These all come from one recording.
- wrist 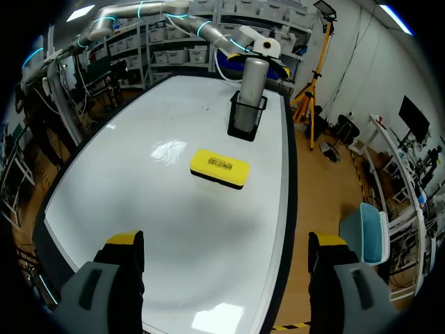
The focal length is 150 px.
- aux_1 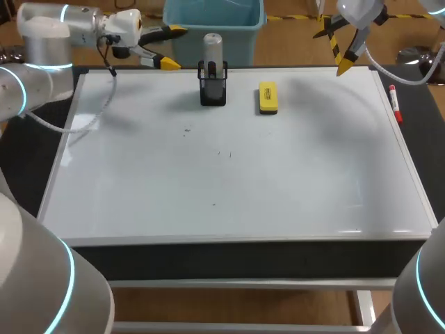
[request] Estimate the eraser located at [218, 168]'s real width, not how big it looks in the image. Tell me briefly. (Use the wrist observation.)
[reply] Looks like 5.2 centimeters.
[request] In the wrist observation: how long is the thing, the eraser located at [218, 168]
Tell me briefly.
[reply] Approximately 11.1 centimeters.
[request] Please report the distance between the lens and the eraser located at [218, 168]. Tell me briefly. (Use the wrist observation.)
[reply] Approximately 27.2 centimeters.
